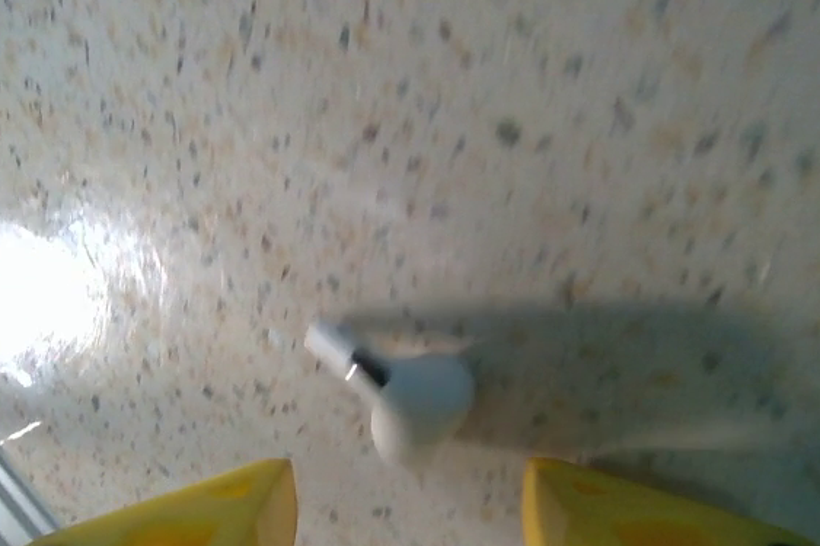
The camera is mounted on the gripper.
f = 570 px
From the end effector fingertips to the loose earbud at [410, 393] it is 1.7 centimetres.
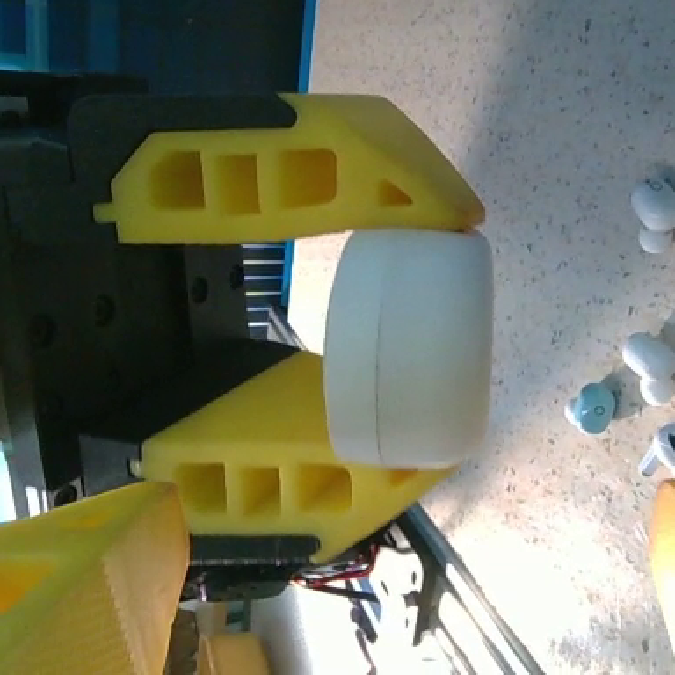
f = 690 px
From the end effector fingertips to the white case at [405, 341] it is 2.5 centimetres.
